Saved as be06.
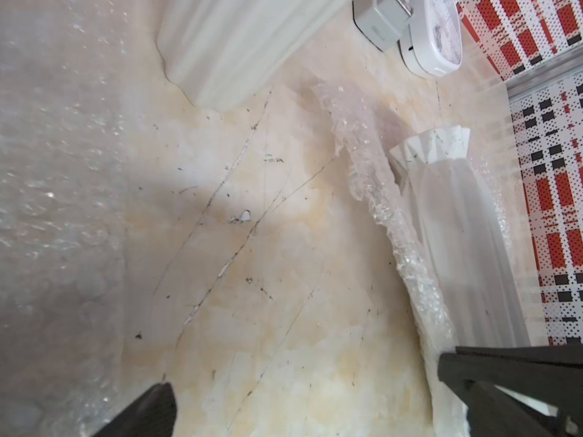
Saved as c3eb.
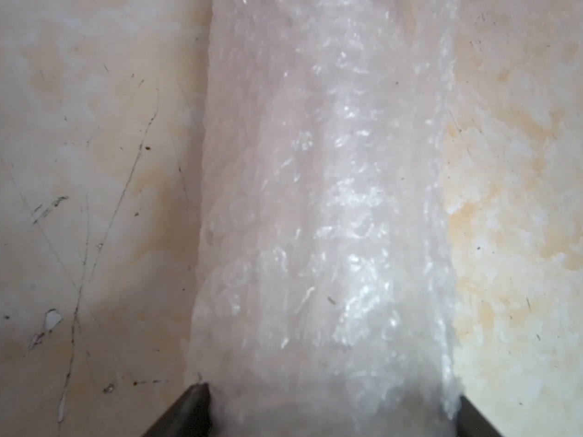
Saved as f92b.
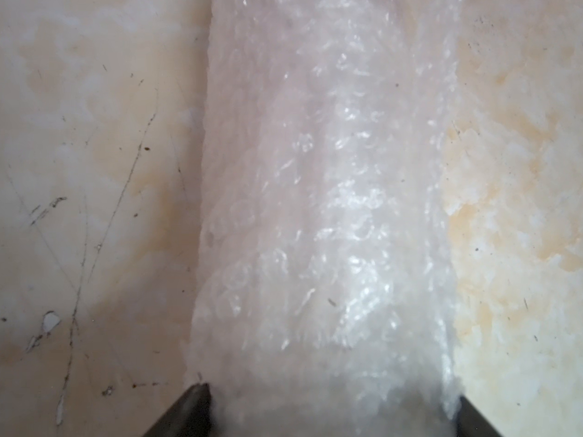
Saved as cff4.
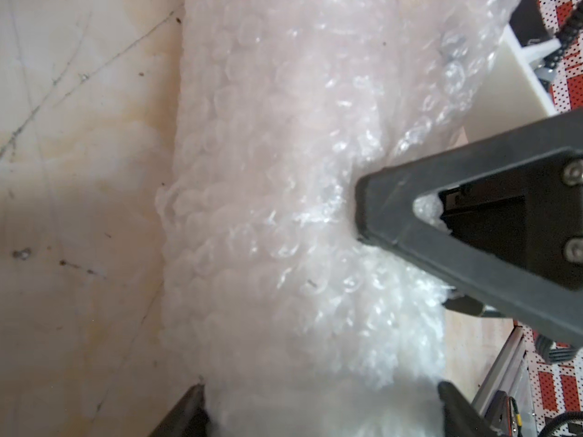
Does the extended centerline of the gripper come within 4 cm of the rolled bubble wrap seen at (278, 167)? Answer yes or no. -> no
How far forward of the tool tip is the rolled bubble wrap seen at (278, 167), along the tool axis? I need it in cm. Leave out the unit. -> 1.8
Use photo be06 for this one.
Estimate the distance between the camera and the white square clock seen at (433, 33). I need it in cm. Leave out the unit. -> 35.3
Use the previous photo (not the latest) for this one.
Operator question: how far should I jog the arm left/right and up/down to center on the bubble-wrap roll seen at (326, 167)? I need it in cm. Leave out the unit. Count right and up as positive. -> [0.2, 6.2]
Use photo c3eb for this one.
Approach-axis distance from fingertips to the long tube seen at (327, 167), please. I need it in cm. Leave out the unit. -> 2.3
